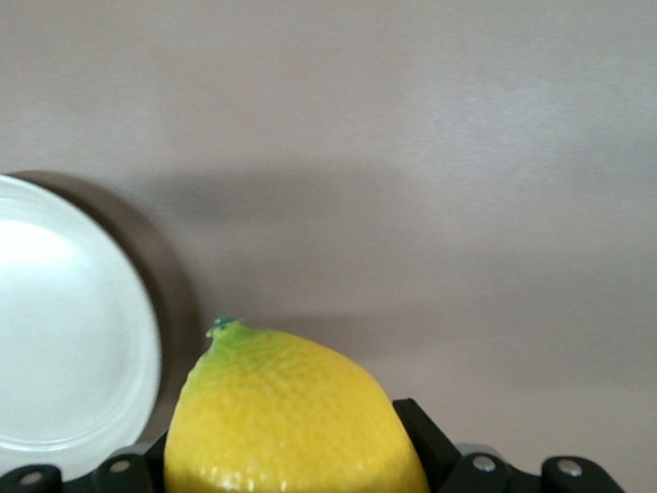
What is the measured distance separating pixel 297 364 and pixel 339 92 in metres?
0.161

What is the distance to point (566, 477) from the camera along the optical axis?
3.86 inches

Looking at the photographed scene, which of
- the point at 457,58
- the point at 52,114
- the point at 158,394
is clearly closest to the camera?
the point at 457,58

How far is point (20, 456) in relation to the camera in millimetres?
278

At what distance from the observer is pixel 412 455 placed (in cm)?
11.4

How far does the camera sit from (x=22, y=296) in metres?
0.261

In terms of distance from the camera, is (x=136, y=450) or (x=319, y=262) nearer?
(x=136, y=450)

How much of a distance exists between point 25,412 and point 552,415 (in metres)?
0.321

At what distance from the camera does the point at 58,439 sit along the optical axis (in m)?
0.274

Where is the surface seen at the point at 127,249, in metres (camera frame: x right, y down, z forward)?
(-0.118, 0.002, 0.262)

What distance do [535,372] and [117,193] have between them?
0.866ft

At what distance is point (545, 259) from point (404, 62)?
0.434 ft

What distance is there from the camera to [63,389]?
27.0cm

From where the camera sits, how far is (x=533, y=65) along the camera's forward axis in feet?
0.740

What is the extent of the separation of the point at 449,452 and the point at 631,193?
0.648ft

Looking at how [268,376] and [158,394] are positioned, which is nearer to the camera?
[268,376]

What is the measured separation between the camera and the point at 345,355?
263 mm

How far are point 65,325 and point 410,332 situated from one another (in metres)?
0.203

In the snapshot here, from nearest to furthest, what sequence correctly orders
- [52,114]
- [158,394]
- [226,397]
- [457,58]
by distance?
[226,397] → [457,58] → [52,114] → [158,394]

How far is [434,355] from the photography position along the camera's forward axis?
0.259 metres

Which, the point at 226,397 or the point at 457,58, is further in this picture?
the point at 457,58

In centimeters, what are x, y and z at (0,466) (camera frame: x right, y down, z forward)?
(-20.5, 13.8, 28.0)

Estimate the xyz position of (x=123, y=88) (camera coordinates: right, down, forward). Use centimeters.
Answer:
(-11.3, -8.7, 24.4)
